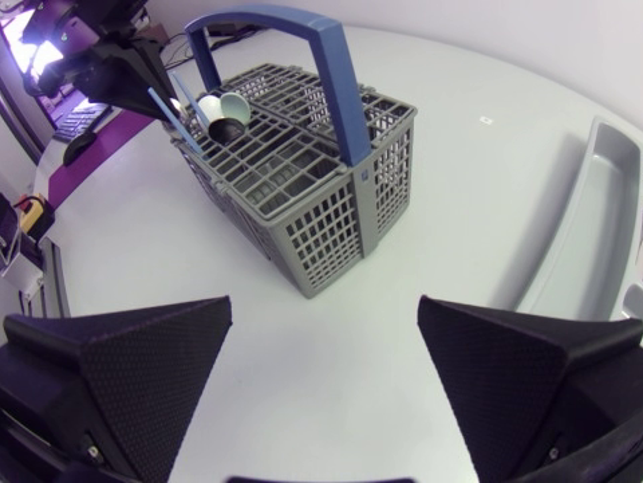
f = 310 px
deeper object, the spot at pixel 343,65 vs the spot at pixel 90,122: the spot at pixel 90,122
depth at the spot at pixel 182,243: 34.2 cm
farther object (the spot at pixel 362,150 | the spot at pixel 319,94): the spot at pixel 319,94
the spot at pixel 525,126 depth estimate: 34.9 cm
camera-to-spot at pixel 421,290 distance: 25.5 cm
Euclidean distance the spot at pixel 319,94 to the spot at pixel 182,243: 23.2 cm
